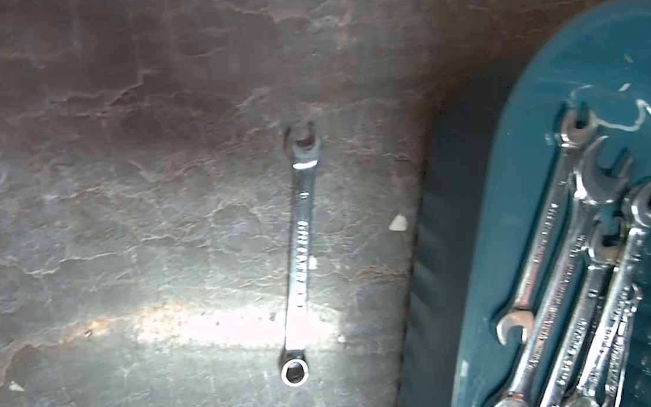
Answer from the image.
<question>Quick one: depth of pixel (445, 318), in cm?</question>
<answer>Approximately 15.8 cm</answer>
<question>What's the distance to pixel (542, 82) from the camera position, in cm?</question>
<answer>Approximately 20.5 cm</answer>
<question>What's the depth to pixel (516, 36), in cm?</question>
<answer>Approximately 20.0 cm</answer>
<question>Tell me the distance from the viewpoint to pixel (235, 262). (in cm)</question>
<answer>Approximately 18.3 cm</answer>
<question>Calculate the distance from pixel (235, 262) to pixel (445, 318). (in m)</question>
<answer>Approximately 0.095 m</answer>
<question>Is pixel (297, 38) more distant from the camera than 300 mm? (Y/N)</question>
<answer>N</answer>
